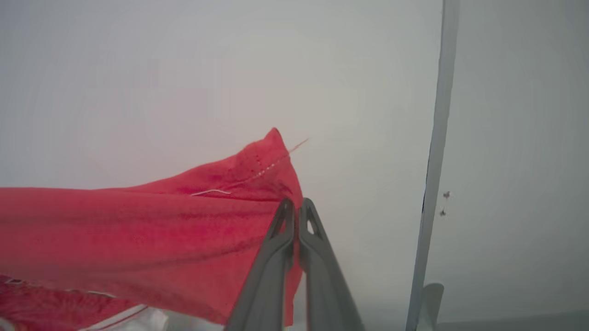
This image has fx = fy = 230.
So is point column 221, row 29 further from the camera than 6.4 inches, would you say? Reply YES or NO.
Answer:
YES
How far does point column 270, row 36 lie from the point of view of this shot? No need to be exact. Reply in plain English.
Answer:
Point column 270, row 36 has a depth from the camera of 13 inches.
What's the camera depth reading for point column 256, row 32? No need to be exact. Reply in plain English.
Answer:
Along the camera's viewing axis, point column 256, row 32 is 13 inches out.
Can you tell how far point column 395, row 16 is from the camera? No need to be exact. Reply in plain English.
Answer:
The estimated depth of point column 395, row 16 from the camera is 13 inches.
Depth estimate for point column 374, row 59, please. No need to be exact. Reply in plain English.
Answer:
The distance between the lens and point column 374, row 59 is 13 inches.
